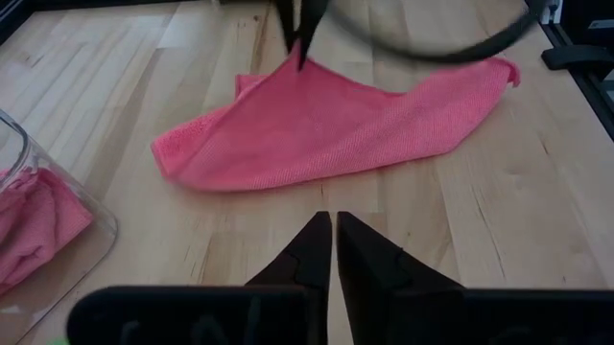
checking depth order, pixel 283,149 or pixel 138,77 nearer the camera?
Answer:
Pixel 283,149
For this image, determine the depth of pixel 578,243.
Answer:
8.6 inches
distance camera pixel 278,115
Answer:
10.2 inches
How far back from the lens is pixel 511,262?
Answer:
8.5 inches
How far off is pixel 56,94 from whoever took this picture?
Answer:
14.3 inches
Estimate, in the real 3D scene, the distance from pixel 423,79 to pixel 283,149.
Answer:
6.9 inches
